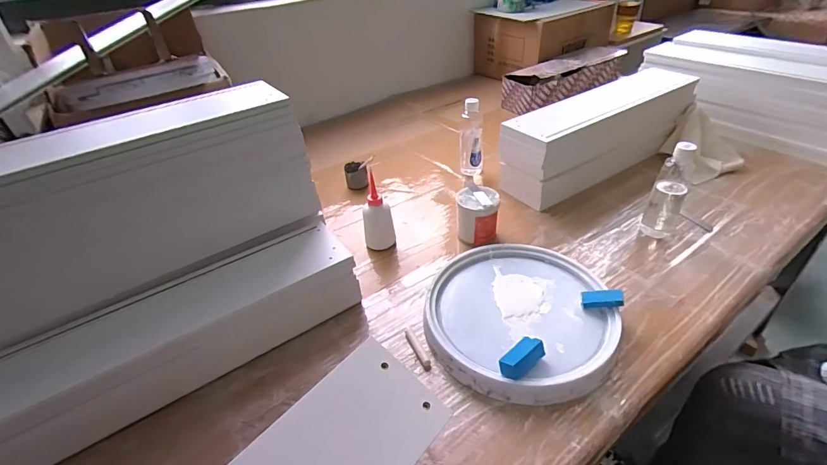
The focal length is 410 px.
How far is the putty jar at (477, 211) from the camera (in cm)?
81.4
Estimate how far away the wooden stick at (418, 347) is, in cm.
62.2
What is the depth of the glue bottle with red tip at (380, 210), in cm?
80.7
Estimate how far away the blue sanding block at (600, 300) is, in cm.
62.7
